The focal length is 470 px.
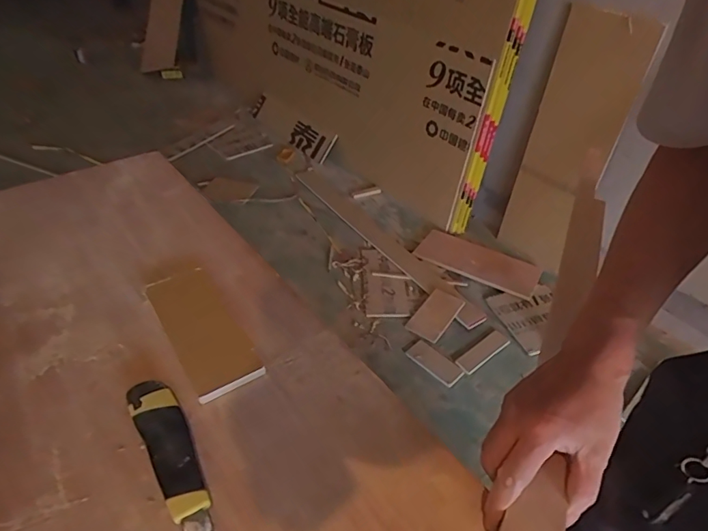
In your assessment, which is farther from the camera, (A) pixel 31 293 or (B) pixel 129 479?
(A) pixel 31 293

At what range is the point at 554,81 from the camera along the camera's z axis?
59.03 inches

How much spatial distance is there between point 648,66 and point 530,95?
0.390 meters

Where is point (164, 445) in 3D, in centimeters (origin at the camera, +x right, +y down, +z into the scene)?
(-16.0, 15.2, 40.7)

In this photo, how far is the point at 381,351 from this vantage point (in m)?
1.419

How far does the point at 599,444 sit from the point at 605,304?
119 mm

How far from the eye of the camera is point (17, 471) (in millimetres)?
403

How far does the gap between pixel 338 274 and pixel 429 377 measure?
0.506 meters

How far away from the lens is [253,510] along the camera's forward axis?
0.386 m

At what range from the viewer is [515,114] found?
1.632m

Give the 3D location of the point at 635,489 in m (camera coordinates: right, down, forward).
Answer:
(0.285, 0.226, 0.465)

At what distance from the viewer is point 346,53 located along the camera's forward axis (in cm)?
203.5

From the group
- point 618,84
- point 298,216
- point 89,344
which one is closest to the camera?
point 89,344

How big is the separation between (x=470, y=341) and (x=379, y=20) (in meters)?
1.278

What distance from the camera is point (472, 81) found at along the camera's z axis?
63.40 inches

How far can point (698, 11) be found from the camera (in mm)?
292

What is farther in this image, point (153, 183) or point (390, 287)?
point (390, 287)

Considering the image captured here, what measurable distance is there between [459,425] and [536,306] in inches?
21.43

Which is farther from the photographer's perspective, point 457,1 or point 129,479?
point 457,1

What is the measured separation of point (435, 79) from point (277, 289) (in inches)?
55.22

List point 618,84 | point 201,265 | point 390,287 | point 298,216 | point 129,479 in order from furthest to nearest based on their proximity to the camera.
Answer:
point 298,216, point 390,287, point 618,84, point 201,265, point 129,479

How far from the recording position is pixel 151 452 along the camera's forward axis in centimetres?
40.1

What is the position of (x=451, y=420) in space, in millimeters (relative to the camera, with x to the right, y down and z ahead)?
(266, 420, 1267)
